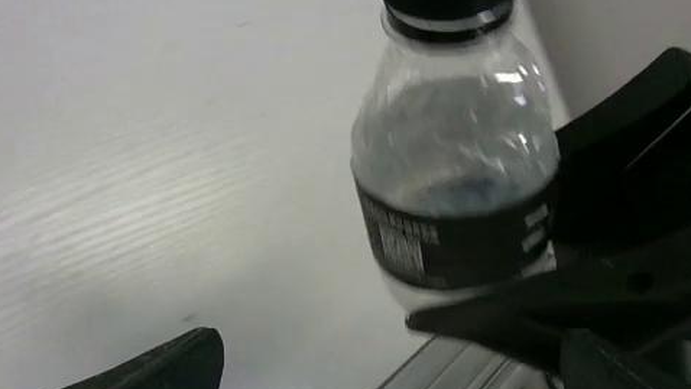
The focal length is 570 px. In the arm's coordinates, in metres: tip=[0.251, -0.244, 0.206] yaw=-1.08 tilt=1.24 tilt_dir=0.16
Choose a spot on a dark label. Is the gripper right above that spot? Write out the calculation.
Dark label: at (476, 249)
Where the gripper would land: (130, 374)
Error right in the picture ≈ 0.036 m
Error up in the picture ≈ 0.032 m
Picture right, in the arm's axes = (cos(yaw), sin(yaw)) = (cos(-1.08), sin(-1.08)) = (0.471, -0.882)
Picture up, in the arm's axes = (-sin(yaw), cos(yaw)) = (0.882, 0.471)
Move = error right * picture right + error up * picture up = 0.036 * (0.471, -0.882) + 0.032 * (0.882, 0.471) = (0.045, -0.017) m
Target = tip + move = (0.251, -0.244) + (0.045, -0.017) = (0.296, -0.261) m
Length of the move = sqrt(0.045^2 + (-0.017)^2) = 0.048 m
Lined up (within 0.02 m)? 0.048 >= 0.02, so no
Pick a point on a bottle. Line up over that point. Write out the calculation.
Bottle: at (454, 162)
Where the gripper would land: (130, 374)
Error right in the picture ≈ 0.013 m
Error up in the picture ≈ 0.051 m
Picture right, in the arm's axes = (cos(yaw), sin(yaw)) = (cos(-1.08), sin(-1.08)) = (0.471, -0.882)
Picture up, in the arm's axes = (-sin(yaw), cos(yaw)) = (0.882, 0.471)
Move = error right * picture right + error up * picture up = 0.013 * (0.471, -0.882) + 0.051 * (0.882, 0.471) = (0.051, 0.013) m
Target = tip + move = (0.251, -0.244) + (0.051, 0.013) = (0.302, -0.231) m
Length of the move = sqrt(0.051^2 + 0.013^2) = 0.053 m
Lined up before the move (within 0.02 m)? 0.053 >= 0.02, so no
